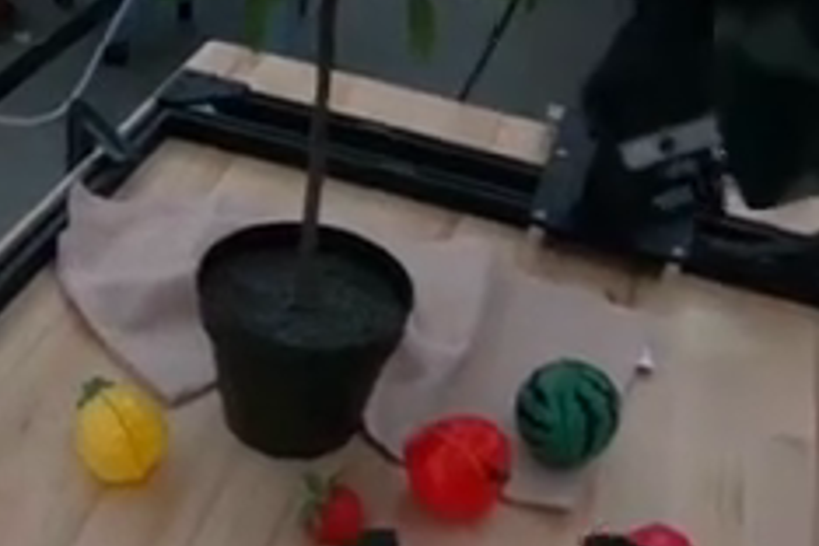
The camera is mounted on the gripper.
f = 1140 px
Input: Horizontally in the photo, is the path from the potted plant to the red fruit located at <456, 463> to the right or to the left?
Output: right
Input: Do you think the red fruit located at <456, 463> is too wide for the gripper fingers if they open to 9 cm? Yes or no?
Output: no
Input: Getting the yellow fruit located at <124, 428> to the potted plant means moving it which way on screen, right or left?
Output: right
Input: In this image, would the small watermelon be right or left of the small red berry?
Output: right
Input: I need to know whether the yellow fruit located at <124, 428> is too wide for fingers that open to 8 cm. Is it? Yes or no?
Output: no
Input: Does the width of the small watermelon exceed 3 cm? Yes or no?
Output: yes
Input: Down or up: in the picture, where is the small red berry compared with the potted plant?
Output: down
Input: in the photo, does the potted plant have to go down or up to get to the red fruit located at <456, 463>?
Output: down
